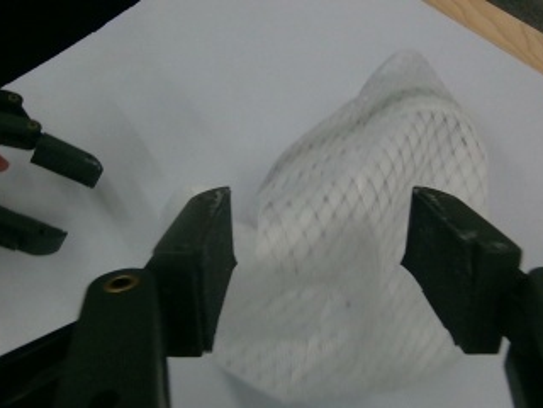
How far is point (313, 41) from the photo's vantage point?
0.33m

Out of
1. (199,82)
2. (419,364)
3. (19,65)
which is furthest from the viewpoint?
(19,65)

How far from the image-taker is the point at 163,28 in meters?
0.37

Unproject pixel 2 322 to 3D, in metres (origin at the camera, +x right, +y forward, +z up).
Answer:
(-0.183, 0.266, -0.081)

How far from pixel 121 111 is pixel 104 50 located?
8.7 centimetres

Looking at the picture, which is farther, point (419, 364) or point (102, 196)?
point (102, 196)

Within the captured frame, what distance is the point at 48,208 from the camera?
11.72 inches

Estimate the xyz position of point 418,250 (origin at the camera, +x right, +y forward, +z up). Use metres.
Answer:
(0.038, 0.094, -0.012)

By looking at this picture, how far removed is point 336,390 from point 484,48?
0.29 meters

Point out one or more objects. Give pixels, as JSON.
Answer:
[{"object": "netted bulk", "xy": [365, 255]}]

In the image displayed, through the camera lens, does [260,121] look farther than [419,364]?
Yes

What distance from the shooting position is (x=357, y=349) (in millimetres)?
196

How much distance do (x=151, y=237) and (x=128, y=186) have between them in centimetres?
5.1

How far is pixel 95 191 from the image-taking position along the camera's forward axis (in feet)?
0.98

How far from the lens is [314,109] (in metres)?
0.30

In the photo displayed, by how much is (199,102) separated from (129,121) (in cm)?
6.2

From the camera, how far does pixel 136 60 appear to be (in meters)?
0.36

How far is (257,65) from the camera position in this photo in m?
0.33
